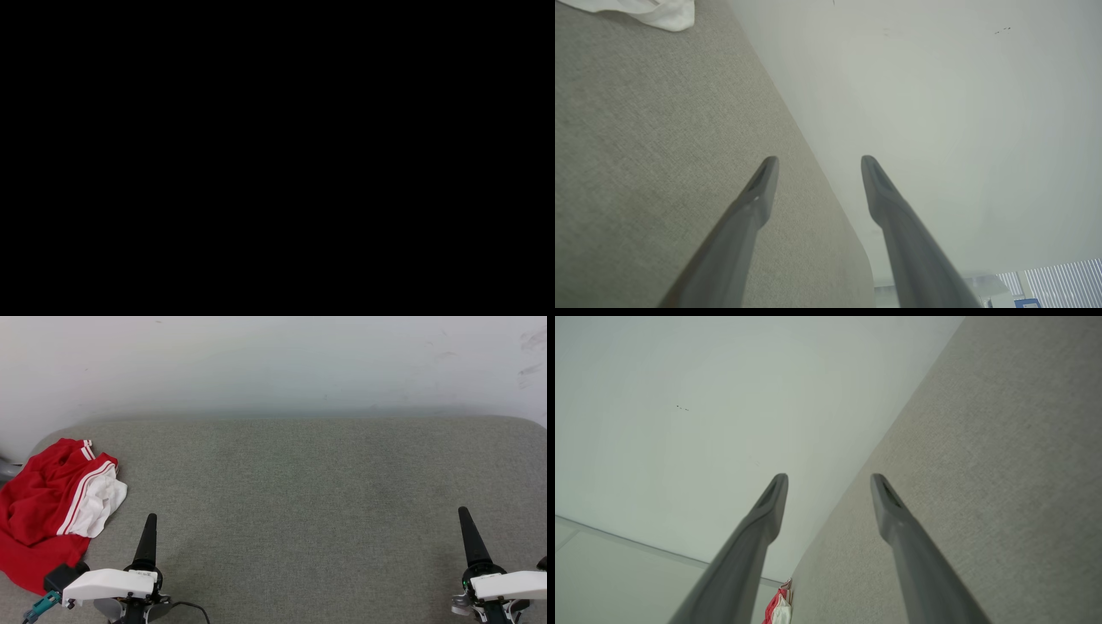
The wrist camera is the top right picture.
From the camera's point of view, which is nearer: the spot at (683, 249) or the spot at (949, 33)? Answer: spot at (683, 249)
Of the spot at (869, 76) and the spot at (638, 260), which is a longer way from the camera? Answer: spot at (869, 76)
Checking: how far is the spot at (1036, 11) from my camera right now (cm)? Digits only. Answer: 44.6
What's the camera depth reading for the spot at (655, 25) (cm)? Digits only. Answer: 18.6
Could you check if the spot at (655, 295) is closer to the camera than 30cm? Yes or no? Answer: Yes
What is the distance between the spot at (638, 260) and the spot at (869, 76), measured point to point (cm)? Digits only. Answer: 55.5
